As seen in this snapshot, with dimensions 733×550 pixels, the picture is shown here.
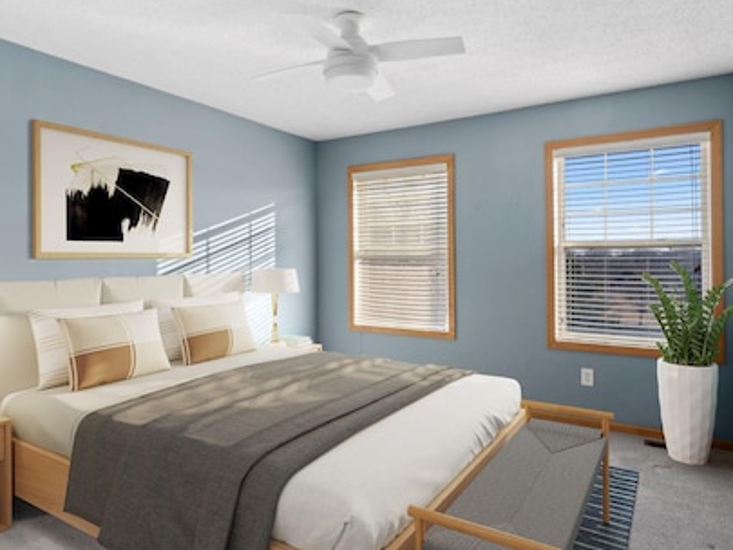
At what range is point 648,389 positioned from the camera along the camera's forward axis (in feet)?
13.9

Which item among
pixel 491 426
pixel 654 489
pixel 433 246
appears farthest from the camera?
pixel 433 246

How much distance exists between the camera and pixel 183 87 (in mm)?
3985

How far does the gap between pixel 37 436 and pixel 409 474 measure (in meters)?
1.93

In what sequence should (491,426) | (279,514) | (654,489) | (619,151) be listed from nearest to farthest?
(279,514) < (491,426) < (654,489) < (619,151)

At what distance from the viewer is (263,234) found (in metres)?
5.08

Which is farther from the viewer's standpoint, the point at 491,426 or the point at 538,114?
the point at 538,114

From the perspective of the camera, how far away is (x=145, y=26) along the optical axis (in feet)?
9.55

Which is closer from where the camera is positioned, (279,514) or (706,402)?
(279,514)

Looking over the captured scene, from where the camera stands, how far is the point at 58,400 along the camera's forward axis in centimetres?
272

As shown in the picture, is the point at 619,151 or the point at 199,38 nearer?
the point at 199,38

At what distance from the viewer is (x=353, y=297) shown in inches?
221

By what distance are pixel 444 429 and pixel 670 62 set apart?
9.49ft

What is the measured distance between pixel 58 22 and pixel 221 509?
2.64m

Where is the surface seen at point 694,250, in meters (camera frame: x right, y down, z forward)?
(2.40, -0.19, 4.14)

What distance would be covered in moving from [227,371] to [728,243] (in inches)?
140

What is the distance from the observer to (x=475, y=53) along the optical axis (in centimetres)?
339

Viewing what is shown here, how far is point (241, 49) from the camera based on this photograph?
3254 mm

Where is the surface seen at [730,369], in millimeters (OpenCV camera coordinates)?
(2539, 653, 4002)

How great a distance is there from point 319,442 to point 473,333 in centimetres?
297

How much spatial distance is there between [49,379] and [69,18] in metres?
1.96

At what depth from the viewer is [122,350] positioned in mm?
3120

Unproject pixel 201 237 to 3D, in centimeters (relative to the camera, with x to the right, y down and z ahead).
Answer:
(-136, -31, 445)
